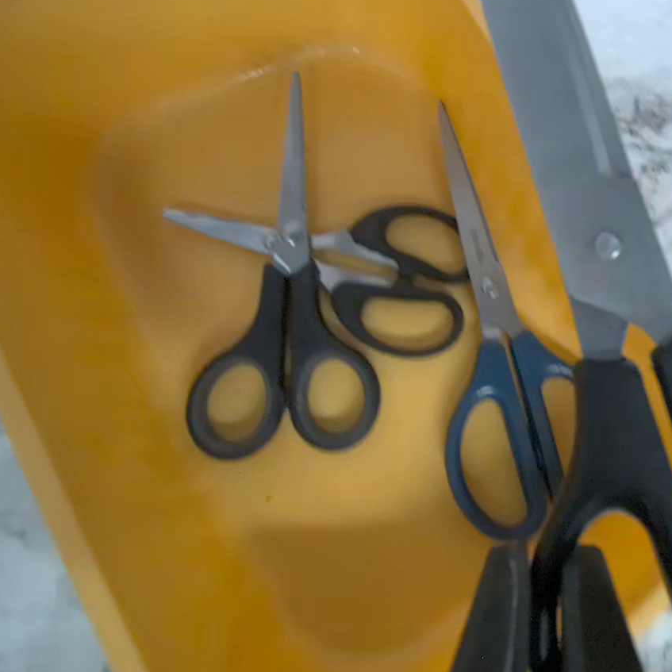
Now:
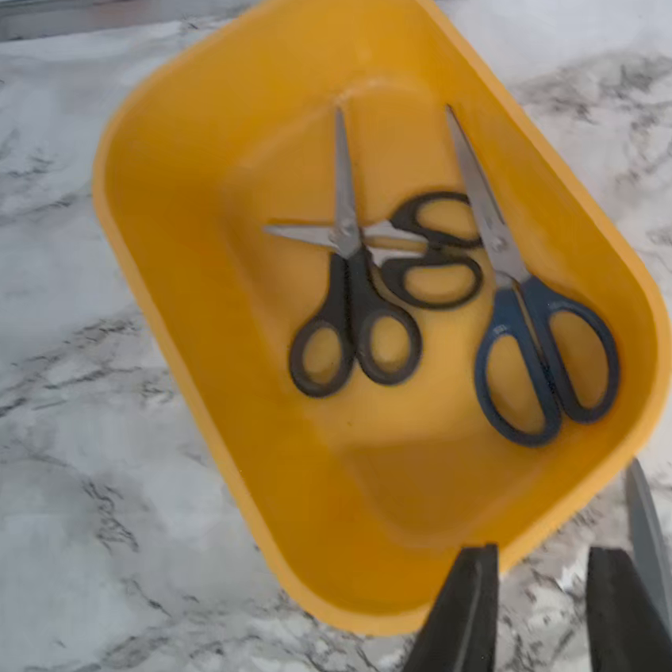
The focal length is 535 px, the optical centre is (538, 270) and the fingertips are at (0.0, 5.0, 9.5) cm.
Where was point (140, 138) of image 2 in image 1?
out of view
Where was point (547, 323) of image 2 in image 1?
[539, 389]
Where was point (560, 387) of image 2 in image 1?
[550, 470]
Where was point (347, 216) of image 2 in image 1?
[295, 219]
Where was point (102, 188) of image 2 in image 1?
out of view
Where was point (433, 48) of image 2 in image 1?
[438, 26]
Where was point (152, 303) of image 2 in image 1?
out of view
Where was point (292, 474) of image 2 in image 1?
[176, 566]
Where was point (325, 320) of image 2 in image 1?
[248, 354]
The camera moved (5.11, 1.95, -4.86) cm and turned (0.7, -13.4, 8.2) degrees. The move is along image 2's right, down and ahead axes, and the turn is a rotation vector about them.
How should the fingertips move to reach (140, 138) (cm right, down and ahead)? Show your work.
In image 1: out of view, so can't triangulate
Estimated depth ≈ 24.0 cm
Right of the camera ≈ -18.0 cm
Down from the camera ≈ -5.6 cm
From the fingertips = (right, down, depth) - fingertips = (-18.0, -5.6, 24.0) - (0.0, 5.0, 9.5) = (-18.0, -10.6, 14.5) cm
Between the fingers? no
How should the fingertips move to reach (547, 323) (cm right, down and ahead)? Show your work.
In image 1: (539, 389)
Lens distortion: small
Without the rotation = (539, 389) rotated by (-0.7, 13.4, -8.2) degrees = (685, 389)
Disparity in x = 685 - 547 = 138 px
Pixels from centre = 685 - 538 = 147 px
Depth = (focal length × move right - pixels from centre × move ahead) / disparity = (535 × 5.11 - 147 × (-4.86)) / 138 = (2733.85 - (-714.42)) / 138 = 3448.27 / 138 = 25.0 cm
Right of the camera ≈ 0.4 cm
Down from the camera ≈ 2.3 cm
From the fingertips = (right, down, depth) - fingertips = (0.4, 2.3, 25.0) - (0.0, 5.0, 9.5) = (0.4, -2.7, 15.5) cm
Between the fingers? no
